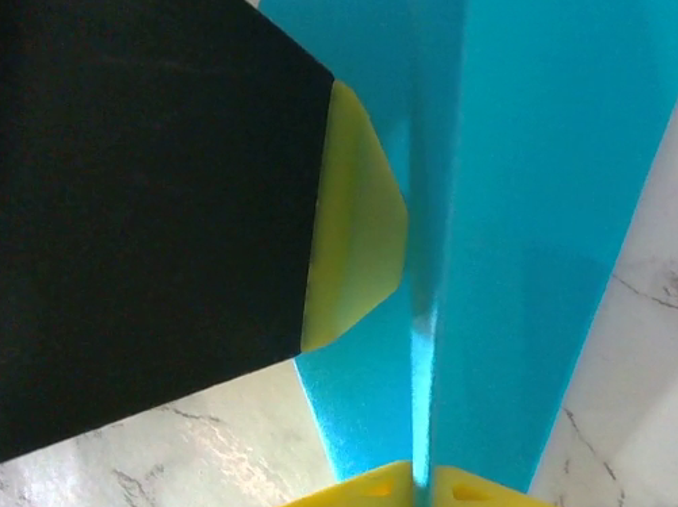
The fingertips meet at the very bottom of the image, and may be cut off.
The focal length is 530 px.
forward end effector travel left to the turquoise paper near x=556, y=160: 3.9 centimetres
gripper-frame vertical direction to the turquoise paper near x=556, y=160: up
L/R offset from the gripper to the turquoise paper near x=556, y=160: 2.6 centimetres to the right
